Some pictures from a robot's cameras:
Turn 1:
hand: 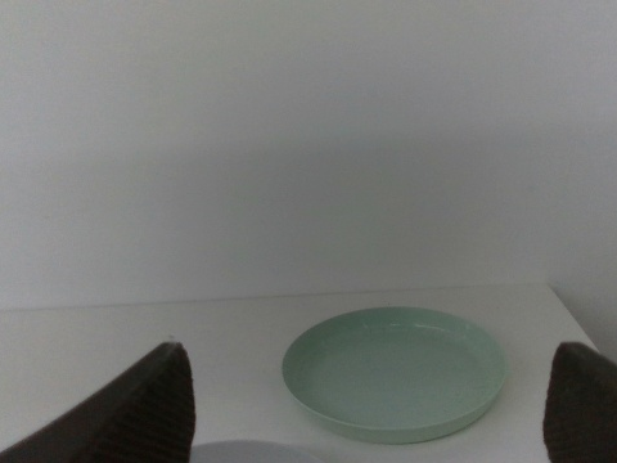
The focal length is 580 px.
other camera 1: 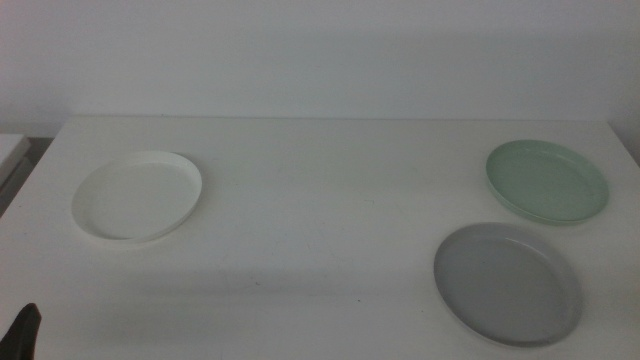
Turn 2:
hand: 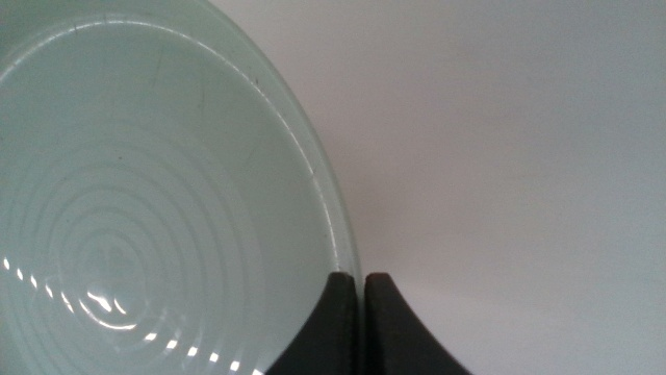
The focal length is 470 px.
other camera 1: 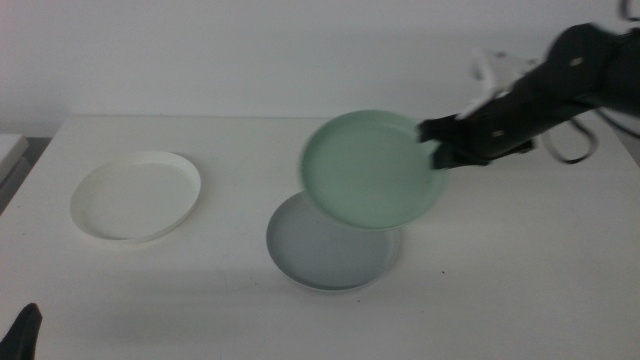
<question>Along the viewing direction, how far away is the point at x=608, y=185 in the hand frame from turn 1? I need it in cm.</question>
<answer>~59.6 cm.</answer>
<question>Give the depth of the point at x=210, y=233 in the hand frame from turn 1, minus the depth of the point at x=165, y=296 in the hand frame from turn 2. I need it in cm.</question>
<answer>49.9 cm.</answer>
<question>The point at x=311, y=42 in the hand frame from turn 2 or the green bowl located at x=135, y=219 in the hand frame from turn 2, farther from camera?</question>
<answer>The point at x=311, y=42 in the hand frame from turn 2.</answer>
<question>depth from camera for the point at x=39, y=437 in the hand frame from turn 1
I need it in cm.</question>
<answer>~8.2 cm.</answer>
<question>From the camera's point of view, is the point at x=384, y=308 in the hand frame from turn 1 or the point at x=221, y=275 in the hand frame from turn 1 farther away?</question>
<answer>The point at x=221, y=275 in the hand frame from turn 1.</answer>
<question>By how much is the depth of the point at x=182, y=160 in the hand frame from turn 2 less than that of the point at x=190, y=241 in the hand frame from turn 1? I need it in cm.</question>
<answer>50.8 cm.</answer>
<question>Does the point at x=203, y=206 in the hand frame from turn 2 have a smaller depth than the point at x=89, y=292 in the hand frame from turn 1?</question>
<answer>Yes.</answer>
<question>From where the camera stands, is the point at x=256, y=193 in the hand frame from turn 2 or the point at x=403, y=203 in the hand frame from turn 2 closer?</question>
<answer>The point at x=256, y=193 in the hand frame from turn 2.</answer>
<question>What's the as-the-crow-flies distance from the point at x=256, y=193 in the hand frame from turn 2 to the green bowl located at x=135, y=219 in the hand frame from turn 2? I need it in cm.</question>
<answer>~4.1 cm.</answer>
